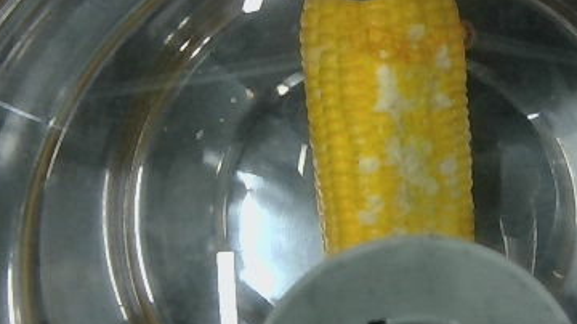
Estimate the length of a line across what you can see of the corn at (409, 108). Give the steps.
Physical size ≈ 4.9 cm
Edges: (310, 118), (467, 103)
Size in pixels = √((467 − 310)² + (118 − 103)²) = 158 px
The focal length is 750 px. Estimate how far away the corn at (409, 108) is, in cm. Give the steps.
Depth = focal length × physical size ÷ size in pixels = 750 × 4.9 ÷ 158 = 23.3 cm
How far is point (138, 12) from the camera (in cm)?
20.1
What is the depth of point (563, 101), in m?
0.268
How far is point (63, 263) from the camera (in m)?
0.223
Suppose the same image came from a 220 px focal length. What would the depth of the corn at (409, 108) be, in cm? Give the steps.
Depth = focal length × physical size ÷ size in pixels = 220 × 4.9 ÷ 158 = 6.8 cm
